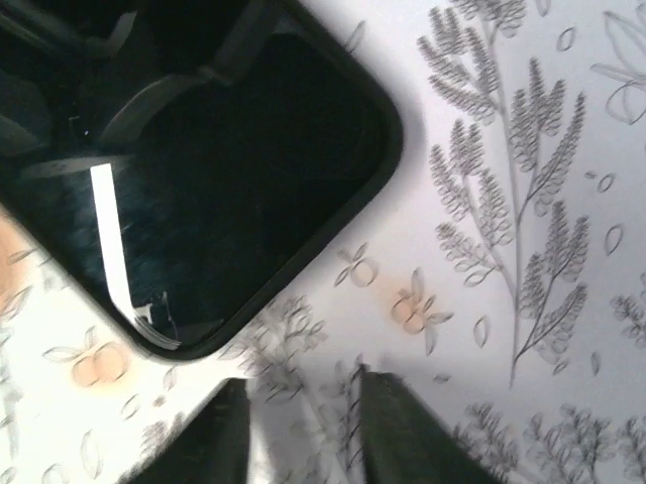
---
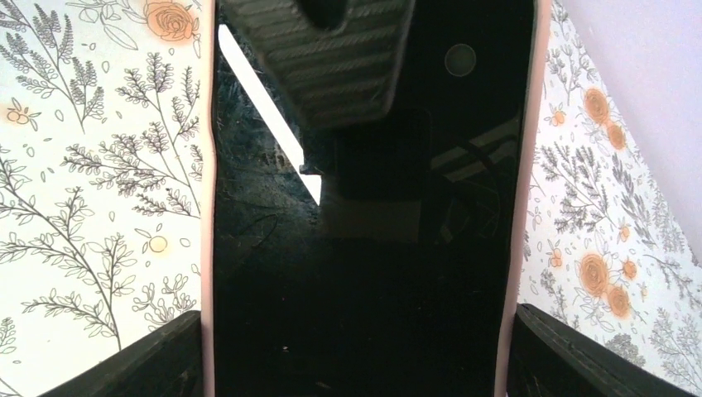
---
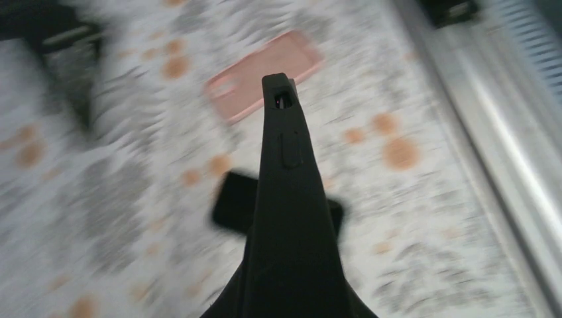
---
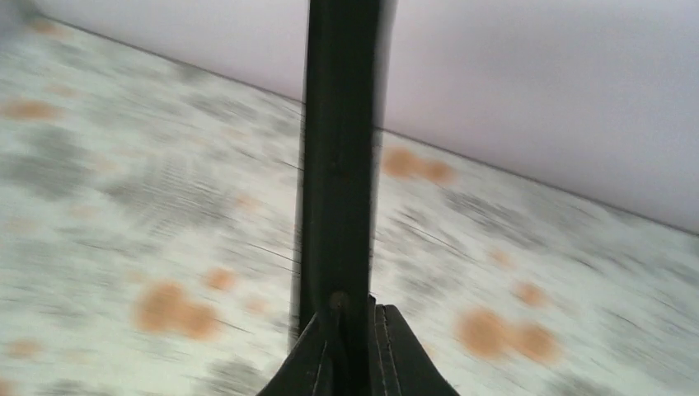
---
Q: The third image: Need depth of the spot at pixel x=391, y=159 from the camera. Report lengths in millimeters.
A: 322 mm or so.
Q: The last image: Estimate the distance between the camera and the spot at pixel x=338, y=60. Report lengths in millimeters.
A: Close to 112 mm.
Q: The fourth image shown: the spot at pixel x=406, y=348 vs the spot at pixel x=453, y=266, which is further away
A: The spot at pixel x=453, y=266 is more distant.
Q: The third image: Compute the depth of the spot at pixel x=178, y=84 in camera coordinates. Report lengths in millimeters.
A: It's about 406 mm away.
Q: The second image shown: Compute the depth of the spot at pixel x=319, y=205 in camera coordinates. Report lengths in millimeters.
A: 86 mm.
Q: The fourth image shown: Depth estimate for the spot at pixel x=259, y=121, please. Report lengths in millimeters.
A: Looks like 414 mm.
